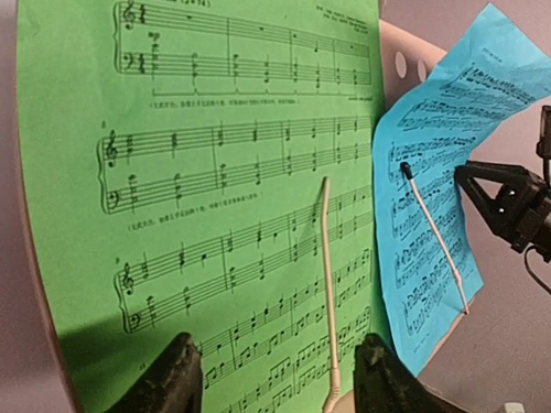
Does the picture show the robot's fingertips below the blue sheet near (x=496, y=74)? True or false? True.
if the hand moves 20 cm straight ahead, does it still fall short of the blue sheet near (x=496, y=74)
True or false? false
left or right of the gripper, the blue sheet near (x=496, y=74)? From what I can see, right.
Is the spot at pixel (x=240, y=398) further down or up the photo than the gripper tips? In the photo, the spot at pixel (x=240, y=398) appears further down.
